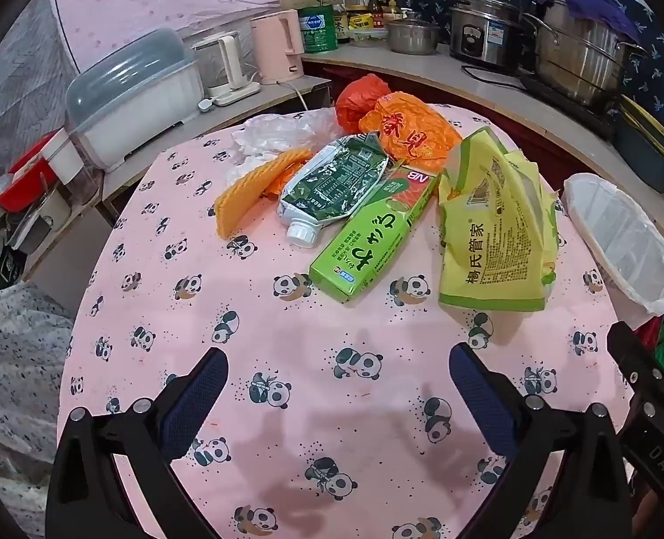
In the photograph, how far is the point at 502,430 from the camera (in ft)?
0.195

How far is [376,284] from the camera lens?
23.0cm

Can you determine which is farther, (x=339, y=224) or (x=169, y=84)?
(x=169, y=84)

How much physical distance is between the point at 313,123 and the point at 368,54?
594 mm

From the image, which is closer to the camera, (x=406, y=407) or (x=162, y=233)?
(x=406, y=407)

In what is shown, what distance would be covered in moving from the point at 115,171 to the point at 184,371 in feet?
2.145

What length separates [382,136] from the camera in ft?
0.923

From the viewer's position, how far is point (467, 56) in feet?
1.823

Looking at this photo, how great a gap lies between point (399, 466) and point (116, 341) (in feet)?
0.991

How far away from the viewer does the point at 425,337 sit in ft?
0.649

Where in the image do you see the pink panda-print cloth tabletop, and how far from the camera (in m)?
[291, 334], 0.213 m

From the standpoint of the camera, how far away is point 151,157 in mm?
511

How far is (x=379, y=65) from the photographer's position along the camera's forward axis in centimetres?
54.2

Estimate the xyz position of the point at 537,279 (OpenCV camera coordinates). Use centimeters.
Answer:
(12.5, 0.6, 13.0)

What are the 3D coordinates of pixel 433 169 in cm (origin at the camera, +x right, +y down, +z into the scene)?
(11.2, -11.1, 27.1)

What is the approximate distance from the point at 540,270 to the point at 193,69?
812 mm

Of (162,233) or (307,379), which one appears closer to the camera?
(307,379)

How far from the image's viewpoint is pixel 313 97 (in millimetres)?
664
